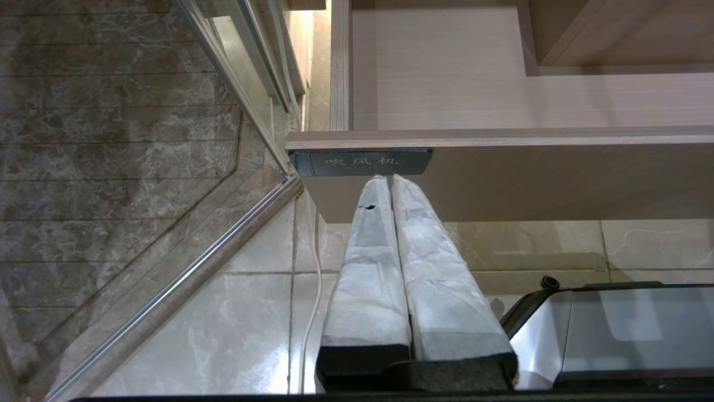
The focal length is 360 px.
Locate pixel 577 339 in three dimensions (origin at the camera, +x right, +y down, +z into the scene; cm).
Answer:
(19.4, 12.2, 31.5)

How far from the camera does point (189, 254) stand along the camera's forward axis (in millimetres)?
504

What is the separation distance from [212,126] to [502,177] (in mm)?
470

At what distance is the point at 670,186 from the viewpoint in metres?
0.282

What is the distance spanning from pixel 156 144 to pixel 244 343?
0.333m

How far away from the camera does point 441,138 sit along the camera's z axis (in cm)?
20.8

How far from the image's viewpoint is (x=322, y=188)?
0.264m

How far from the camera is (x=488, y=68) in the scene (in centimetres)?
38.5

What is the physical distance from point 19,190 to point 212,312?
35.3cm

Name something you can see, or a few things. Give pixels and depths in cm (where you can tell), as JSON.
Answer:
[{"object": "thin white cable", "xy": [320, 281]}, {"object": "dark label", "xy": [362, 161], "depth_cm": 22.1}, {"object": "floor tiles", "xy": [222, 312], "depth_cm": 50.8}]

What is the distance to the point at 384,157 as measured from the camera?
0.216 meters

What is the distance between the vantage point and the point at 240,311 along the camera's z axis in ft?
1.667

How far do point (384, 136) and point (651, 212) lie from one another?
1.029 ft

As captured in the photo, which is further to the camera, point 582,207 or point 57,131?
point 57,131

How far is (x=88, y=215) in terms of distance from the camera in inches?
20.83

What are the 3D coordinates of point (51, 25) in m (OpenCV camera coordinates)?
(-0.534, -0.307, 0.628)

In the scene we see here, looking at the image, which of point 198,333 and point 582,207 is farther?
point 198,333

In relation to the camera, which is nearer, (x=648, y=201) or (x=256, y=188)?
(x=648, y=201)
